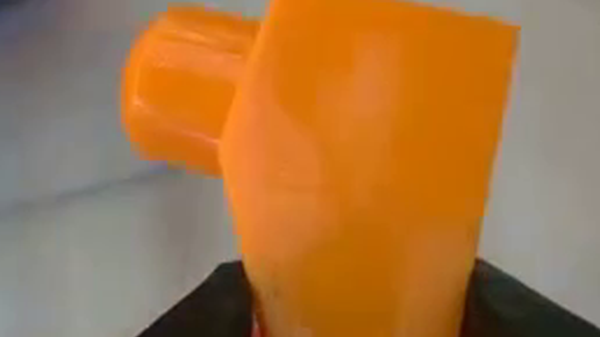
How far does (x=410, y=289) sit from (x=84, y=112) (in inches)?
5.86

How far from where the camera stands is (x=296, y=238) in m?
0.097

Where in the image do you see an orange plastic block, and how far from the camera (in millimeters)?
(366, 208), 96 millimeters

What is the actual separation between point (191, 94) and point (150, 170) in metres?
0.101

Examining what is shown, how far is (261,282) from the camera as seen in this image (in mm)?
99

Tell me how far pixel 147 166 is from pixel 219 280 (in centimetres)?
11.8

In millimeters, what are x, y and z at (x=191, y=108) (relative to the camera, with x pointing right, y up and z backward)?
(-16, 9, -114)

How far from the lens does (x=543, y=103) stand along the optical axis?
19.9 centimetres

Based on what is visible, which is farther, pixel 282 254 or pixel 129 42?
pixel 129 42

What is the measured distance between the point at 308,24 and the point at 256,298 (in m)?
0.038

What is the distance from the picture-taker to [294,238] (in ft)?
0.320

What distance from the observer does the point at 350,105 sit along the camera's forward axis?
100 mm

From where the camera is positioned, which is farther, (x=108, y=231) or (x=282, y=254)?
(x=108, y=231)

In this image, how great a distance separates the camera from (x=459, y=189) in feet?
0.314

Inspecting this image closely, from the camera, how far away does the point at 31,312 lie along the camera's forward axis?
203 millimetres

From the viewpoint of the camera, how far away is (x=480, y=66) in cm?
10.0

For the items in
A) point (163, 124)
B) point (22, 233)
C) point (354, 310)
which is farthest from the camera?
point (22, 233)

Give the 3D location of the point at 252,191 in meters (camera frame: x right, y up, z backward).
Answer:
(-0.006, -0.003, -0.101)
